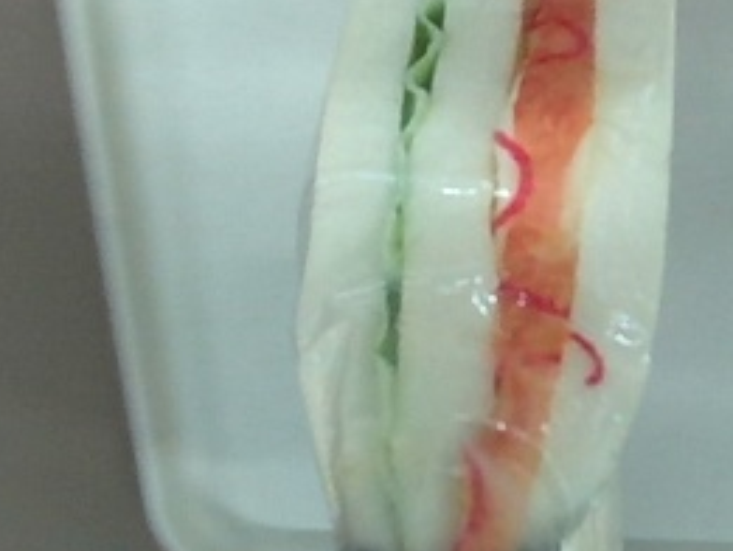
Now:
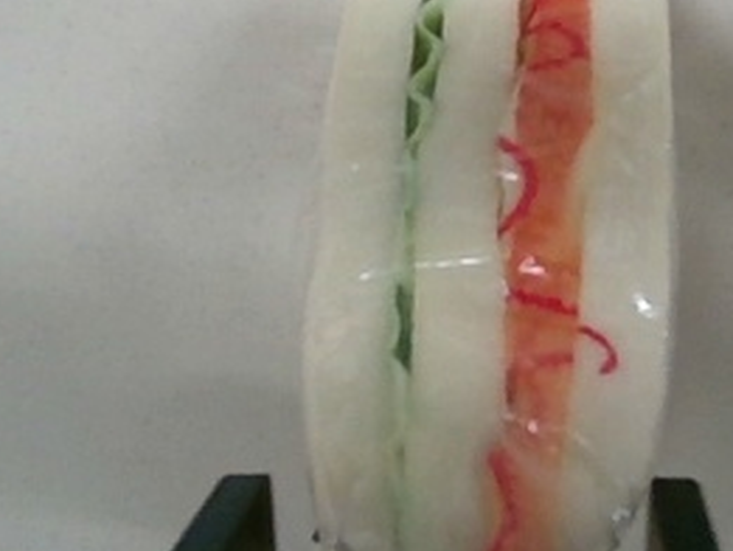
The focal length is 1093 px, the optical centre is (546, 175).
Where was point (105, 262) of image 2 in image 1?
hidden
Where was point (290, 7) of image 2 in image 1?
out of view
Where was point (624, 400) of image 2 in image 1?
moved
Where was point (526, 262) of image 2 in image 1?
moved
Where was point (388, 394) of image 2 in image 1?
moved
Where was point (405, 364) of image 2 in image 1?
moved
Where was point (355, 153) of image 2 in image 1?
moved
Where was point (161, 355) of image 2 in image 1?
hidden
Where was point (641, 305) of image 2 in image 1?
moved
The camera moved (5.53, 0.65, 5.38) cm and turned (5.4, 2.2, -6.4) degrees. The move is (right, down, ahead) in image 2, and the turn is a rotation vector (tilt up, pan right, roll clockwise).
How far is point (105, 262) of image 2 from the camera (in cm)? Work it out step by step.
Match in image 1: hidden, so can't triangulate
Depth ~ 21.4 cm
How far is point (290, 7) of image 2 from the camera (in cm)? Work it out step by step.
Match in image 1: out of view, so can't triangulate
Depth ~ 19.8 cm
